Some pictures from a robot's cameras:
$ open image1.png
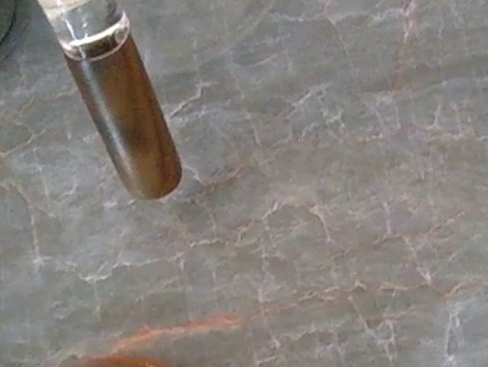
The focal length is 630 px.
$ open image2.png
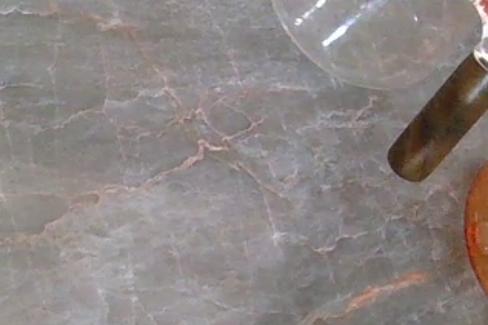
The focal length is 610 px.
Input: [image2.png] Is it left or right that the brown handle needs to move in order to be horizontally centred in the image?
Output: Left
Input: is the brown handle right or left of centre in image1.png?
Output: Left
